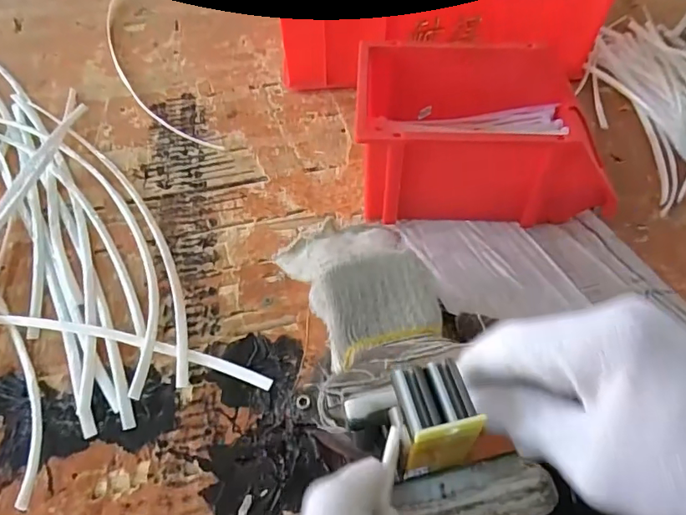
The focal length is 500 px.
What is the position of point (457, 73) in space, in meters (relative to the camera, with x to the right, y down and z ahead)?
(0.126, -0.203, 0.554)

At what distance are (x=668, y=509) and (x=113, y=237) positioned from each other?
49.4 cm

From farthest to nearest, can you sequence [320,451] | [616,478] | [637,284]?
[637,284]
[320,451]
[616,478]

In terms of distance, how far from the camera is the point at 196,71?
2.281ft

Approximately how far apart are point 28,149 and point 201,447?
0.42 m

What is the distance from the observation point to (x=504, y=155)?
1.459ft

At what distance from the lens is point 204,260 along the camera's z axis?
493 millimetres

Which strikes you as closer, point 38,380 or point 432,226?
point 38,380

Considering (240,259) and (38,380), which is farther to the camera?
(240,259)

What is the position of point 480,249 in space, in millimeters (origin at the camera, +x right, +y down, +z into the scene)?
(135, -8, 495)

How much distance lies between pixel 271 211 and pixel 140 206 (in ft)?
0.46

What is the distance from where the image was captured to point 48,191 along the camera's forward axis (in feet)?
1.79

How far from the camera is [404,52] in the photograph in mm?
525

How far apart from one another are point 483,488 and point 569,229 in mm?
337

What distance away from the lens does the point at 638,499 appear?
193mm

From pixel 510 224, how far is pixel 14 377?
0.47 m

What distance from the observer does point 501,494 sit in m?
0.25

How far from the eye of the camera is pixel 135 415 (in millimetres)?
401

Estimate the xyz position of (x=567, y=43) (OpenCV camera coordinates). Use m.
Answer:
(0.276, -0.263, 0.617)

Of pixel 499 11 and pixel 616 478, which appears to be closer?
pixel 616 478

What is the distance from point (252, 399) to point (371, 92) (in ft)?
1.13

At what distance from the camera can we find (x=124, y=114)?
2.068ft

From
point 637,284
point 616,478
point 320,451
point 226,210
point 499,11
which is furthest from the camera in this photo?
point 499,11
